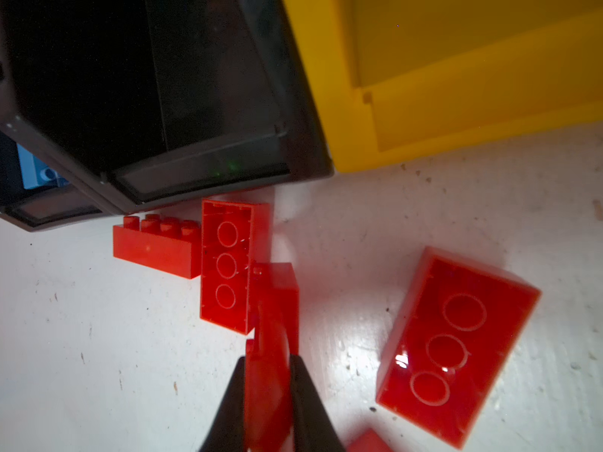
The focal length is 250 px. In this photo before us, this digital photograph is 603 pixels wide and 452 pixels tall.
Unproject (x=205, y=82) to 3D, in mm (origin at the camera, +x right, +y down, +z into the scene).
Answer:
(-59, -81, 147)

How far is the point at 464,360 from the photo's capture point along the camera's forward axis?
0.346 ft

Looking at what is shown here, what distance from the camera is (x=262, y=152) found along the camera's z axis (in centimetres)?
10.0

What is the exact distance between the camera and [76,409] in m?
0.24

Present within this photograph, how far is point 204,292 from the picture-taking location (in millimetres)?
138

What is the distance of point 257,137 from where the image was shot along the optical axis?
95 millimetres

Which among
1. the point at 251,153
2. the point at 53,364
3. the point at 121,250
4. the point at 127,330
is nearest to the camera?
the point at 251,153

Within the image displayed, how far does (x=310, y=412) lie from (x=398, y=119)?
0.08m

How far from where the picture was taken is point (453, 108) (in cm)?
8.2

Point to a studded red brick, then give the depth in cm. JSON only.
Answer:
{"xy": [156, 251], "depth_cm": 14.4}

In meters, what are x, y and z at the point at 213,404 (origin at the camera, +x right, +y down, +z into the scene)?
(-0.064, 0.119, 0.175)

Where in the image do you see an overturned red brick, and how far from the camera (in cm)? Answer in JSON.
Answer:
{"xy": [228, 266], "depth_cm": 13.6}

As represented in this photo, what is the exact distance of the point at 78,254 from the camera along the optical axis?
0.690 feet

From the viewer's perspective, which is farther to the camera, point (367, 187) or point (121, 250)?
point (121, 250)

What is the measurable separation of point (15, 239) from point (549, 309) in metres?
0.44

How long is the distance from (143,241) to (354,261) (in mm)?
125

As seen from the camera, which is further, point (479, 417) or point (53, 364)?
point (53, 364)

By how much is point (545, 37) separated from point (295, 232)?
10.8 centimetres

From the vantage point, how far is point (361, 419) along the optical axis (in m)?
0.14

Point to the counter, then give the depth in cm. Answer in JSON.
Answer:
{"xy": [75, 332], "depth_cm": 22.4}
